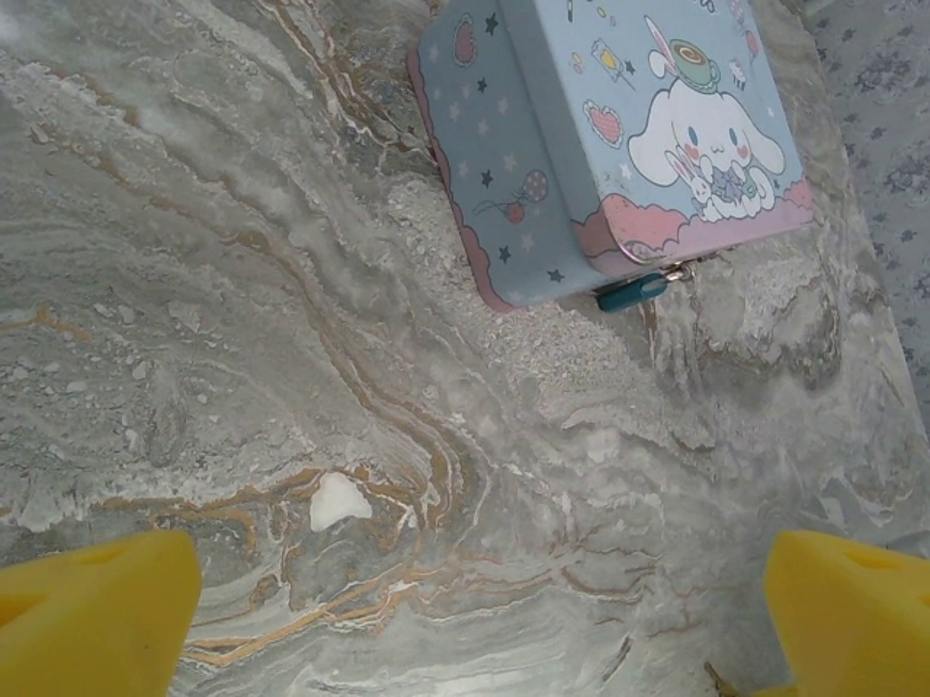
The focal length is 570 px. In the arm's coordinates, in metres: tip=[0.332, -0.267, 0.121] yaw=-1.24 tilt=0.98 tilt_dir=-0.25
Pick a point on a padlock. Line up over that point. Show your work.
Padlock: pixel (632, 294)
Going straight down, the gripper lands at: (256, 546)
Gap right in the image ~ 0.161 m
Gap up in the image ~ 0.115 m
Image right, in the arm's axes = (cos(yaw), sin(yaw)) = (cos(-1.24), sin(-1.24)) = (0.325, -0.946)
Image up, in the arm's axes = (-sin(yaw), cos(yaw)) = (0.946, 0.325)
Move = gap right * image right + gap up * image up = 0.161 * (0.325, -0.946) + 0.115 * (0.946, 0.325) = (0.161, -0.115) m
Goal = tip + move = (0.332, -0.267) + (0.161, -0.115) = (0.493, -0.382) m
Length of the move = sqrt(0.161**2 + (-0.115)**2) = 0.198 m
Lined up already (within 0.02 m)? 0.198 >= 0.02, so no
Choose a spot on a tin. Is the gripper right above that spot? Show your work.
Tin: pixel (611, 131)
Going straight down, the gripper lands at: (256, 546)
Gap right in the image ~ 0.077 m
Gap up in the image ~ 0.134 m
Image right, in the arm's axes = (cos(yaw), sin(yaw)) = (cos(-1.24), sin(-1.24)) = (0.325, -0.946)
Image up, in the arm's axes = (-sin(yaw), cos(yaw)) = (0.946, 0.325)
Move = gap right * image right + gap up * image up = 0.077 * (0.325, -0.946) + 0.134 * (0.946, 0.325) = (0.152, -0.029) m
Goal = tip + move = (0.332, -0.267) + (0.152, -0.029) = (0.484, -0.296) m
Length of the move = sqrt(0.152**2 + (-0.029)**2) = 0.155 m
Lined up (within 0.02 m)? 0.155 >= 0.02, so no
